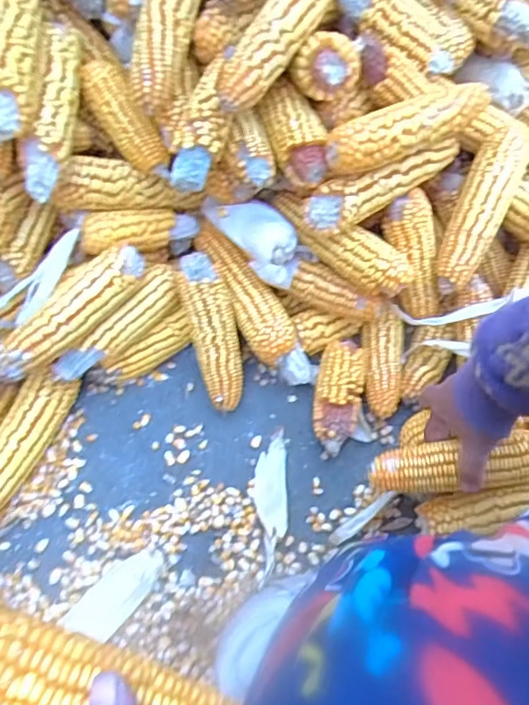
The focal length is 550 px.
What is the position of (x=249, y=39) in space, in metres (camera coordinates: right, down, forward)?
(-0.013, -0.271, 0.475)

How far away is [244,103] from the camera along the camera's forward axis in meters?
0.48

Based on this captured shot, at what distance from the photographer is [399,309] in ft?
2.00

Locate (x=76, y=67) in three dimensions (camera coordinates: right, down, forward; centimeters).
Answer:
(-17.4, -26.4, 50.9)

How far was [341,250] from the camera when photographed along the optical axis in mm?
569

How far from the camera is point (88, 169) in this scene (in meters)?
0.53

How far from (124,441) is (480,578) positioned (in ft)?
1.54

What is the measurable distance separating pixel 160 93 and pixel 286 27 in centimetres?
12.5

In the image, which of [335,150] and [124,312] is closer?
[335,150]

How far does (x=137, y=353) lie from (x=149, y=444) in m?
0.10

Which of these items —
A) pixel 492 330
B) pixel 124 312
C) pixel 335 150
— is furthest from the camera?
pixel 124 312

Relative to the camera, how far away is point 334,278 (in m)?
0.59

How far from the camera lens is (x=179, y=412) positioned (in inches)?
24.03

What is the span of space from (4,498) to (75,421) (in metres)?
0.10

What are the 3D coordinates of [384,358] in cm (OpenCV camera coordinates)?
(13.5, 0.7, 61.5)

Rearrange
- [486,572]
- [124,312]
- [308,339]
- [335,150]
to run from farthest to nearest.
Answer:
[308,339] → [124,312] → [335,150] → [486,572]

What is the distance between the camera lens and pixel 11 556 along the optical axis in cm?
53.0

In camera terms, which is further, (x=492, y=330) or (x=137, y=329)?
(x=137, y=329)

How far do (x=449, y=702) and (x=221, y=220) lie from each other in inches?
19.87

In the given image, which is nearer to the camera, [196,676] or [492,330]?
[492,330]

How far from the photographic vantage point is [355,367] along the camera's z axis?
595 mm

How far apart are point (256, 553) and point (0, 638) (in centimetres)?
34.3

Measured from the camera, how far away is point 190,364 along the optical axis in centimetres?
63.4
